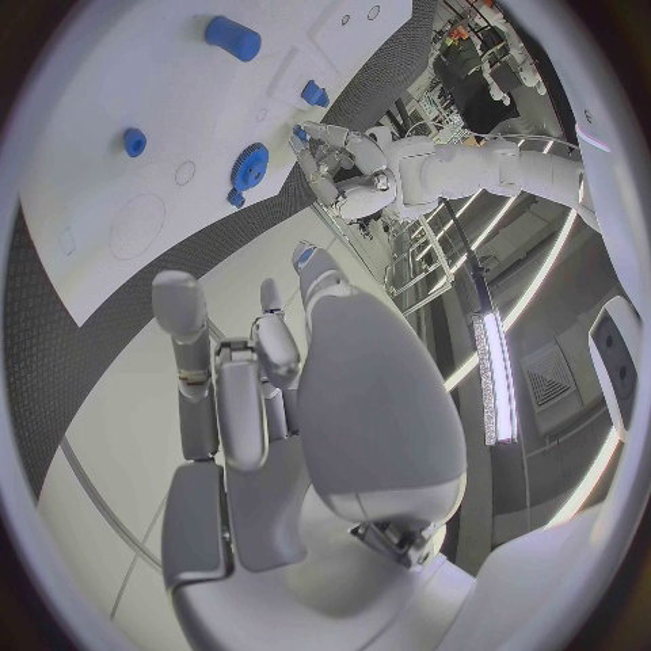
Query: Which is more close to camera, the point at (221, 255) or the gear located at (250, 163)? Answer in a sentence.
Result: Looking at the point at (221, 255) and the gear located at (250, 163), what sits nearer the lens is the gear located at (250, 163).
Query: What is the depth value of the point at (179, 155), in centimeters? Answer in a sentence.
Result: From the lens, the point at (179, 155) is about 10.8 centimeters away.
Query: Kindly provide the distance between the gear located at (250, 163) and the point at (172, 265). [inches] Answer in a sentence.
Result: The distance from the gear located at (250, 163) to the point at (172, 265) is 6.4 inches.
